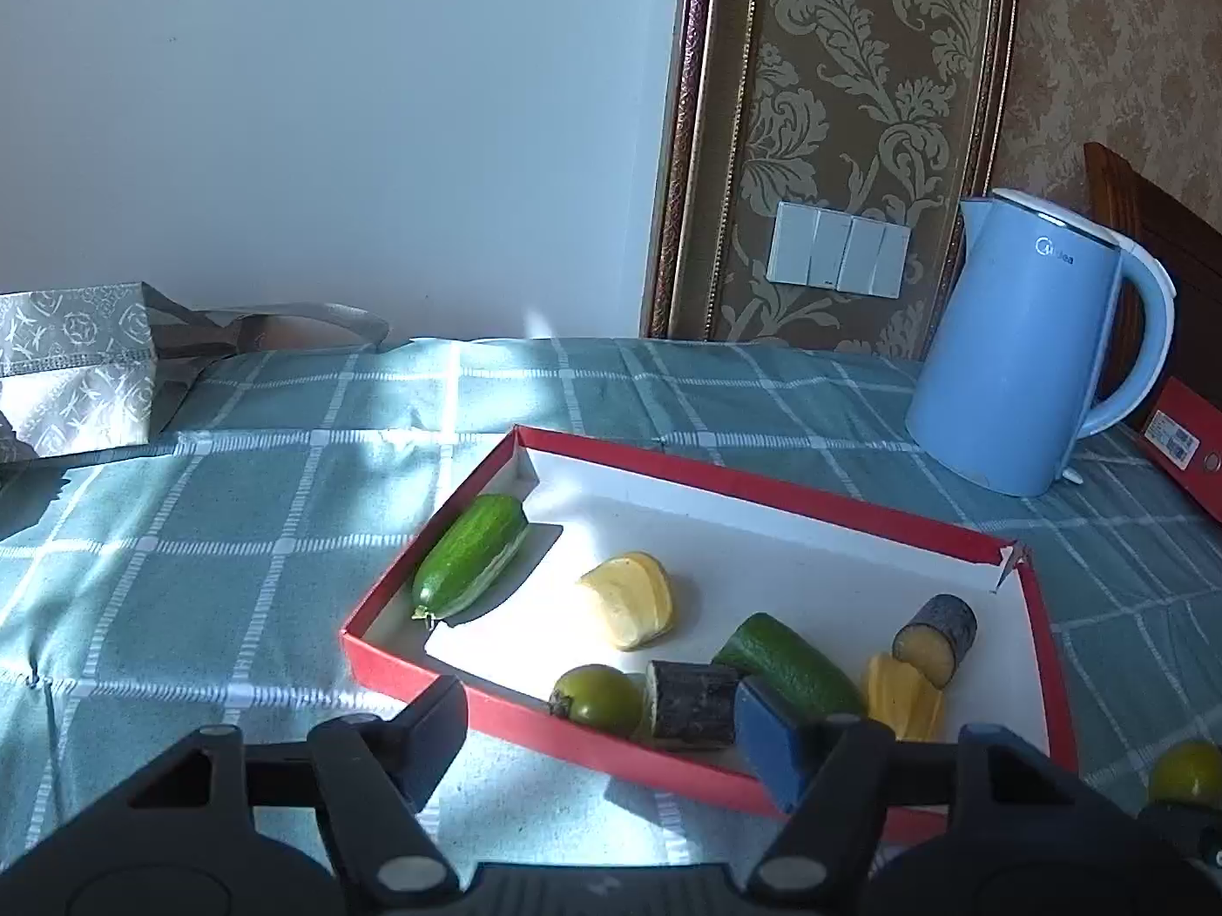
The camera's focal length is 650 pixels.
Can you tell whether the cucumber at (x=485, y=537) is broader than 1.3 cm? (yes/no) Yes
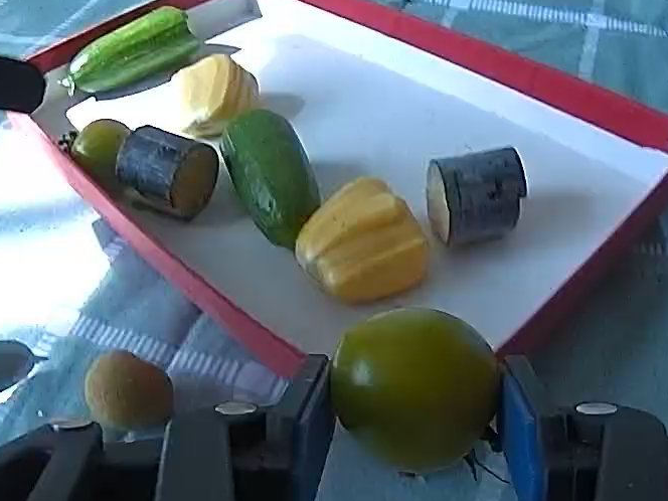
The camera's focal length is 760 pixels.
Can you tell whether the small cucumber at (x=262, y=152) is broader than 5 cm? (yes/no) No
